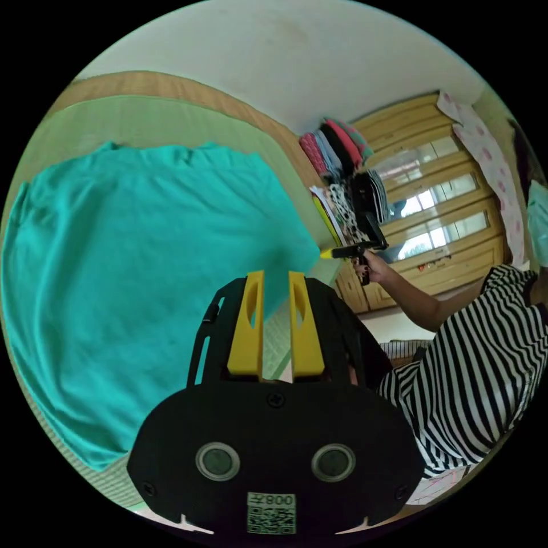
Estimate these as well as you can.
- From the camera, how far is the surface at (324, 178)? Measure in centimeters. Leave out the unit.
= 94
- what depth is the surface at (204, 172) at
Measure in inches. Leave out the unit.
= 8
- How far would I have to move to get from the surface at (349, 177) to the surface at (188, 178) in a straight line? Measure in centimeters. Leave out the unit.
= 115
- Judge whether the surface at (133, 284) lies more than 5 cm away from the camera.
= Yes
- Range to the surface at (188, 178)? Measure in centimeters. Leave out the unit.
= 19
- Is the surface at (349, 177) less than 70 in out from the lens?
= Yes
